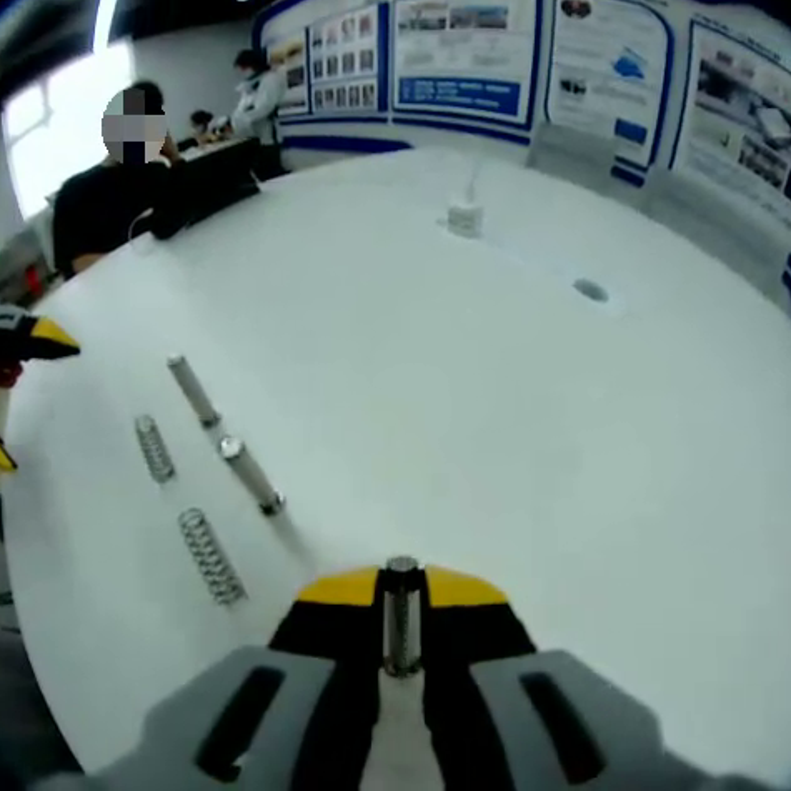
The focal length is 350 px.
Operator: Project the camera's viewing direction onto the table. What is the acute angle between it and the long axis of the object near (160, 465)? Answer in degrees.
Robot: roughly 44°
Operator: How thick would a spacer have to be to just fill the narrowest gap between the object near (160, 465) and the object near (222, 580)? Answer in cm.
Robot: roughly 4 centimeters
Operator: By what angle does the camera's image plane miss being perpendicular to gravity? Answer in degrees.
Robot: roughly 41°
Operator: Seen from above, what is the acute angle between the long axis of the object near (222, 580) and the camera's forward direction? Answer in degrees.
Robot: roughly 41°
